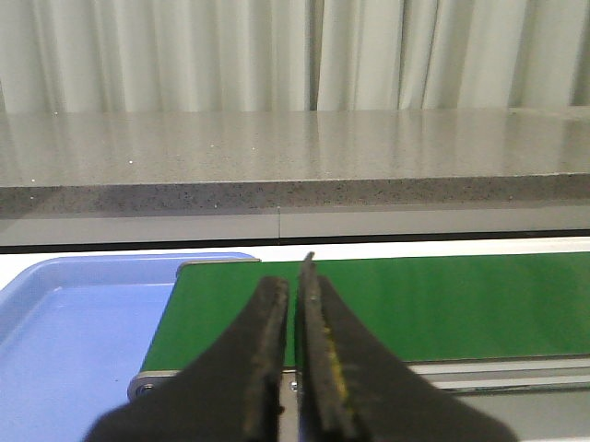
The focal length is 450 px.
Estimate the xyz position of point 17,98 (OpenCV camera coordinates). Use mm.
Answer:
(-682, -251, 1116)

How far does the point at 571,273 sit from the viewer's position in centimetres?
41.3

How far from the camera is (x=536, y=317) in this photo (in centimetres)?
34.9

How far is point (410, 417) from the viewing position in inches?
2.42

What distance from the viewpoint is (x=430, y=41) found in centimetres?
116.2

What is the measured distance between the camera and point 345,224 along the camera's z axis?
2.060ft

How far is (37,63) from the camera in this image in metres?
1.111

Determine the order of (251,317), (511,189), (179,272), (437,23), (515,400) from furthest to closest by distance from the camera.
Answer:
(437,23) > (511,189) > (179,272) > (515,400) > (251,317)

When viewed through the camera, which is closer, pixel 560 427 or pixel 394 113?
pixel 560 427

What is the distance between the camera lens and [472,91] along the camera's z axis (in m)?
1.241

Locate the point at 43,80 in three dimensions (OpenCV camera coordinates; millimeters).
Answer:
(-621, -296, 1124)

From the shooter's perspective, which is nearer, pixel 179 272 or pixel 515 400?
pixel 515 400

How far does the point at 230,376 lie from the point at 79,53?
4.073 ft

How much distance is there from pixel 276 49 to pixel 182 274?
88.4cm

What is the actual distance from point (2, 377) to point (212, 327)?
0.661ft

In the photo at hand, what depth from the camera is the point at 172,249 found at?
0.632 metres

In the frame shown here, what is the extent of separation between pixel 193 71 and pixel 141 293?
30.57 inches

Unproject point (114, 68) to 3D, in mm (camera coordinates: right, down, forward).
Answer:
(-462, -337, 1162)

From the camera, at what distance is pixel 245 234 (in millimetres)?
632

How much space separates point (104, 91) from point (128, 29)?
0.563 feet

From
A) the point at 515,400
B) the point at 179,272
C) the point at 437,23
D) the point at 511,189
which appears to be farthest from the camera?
the point at 437,23

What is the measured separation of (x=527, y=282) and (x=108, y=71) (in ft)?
3.622

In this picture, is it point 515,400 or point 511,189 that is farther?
point 511,189
